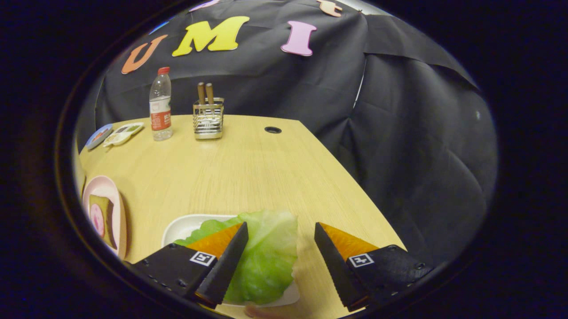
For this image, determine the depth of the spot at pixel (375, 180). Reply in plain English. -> 0.623 meters.
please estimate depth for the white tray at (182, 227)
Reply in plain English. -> 0.115 meters from the camera.
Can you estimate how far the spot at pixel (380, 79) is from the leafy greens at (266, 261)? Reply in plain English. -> That's roughly 0.880 meters.
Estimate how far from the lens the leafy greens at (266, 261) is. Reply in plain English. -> Its depth is about 0.106 meters.
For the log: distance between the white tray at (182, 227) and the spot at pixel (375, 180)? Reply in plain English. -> About 0.760 meters apart.
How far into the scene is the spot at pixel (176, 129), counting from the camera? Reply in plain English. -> 0.360 meters from the camera.
